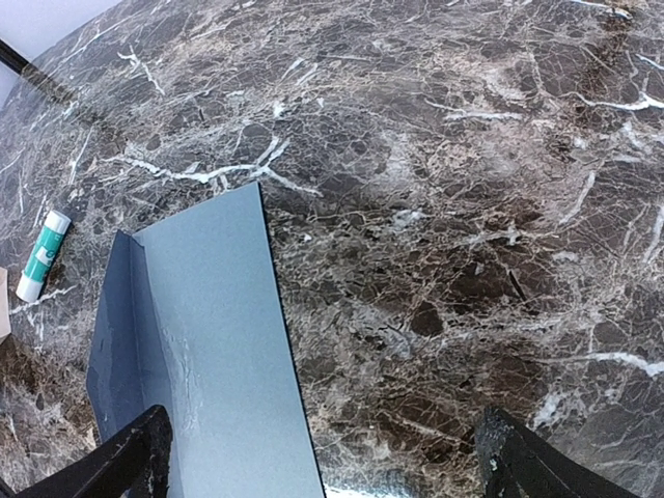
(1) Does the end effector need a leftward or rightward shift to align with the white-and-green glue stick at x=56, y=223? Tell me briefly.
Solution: Left for the white-and-green glue stick.
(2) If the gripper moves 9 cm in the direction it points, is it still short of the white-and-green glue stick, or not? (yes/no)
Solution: Yes
